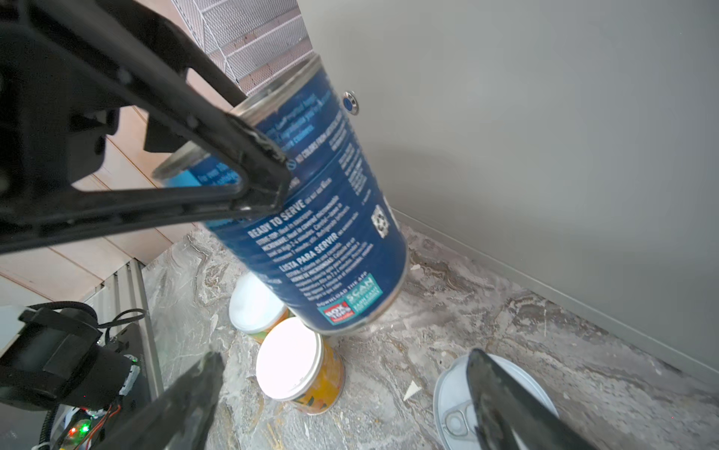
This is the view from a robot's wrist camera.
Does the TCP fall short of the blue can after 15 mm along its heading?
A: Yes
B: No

A

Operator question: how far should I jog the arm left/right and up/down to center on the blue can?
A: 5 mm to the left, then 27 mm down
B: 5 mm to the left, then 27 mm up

B

